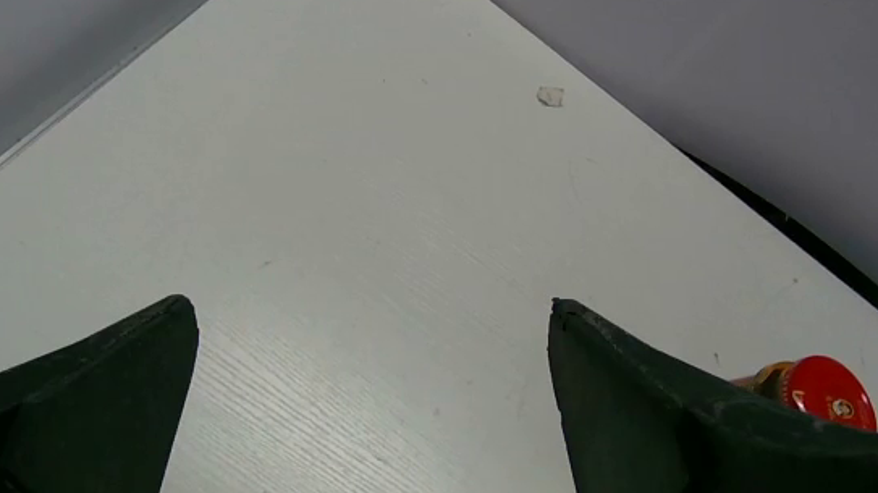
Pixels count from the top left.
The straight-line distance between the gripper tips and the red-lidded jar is 34.7 centimetres.
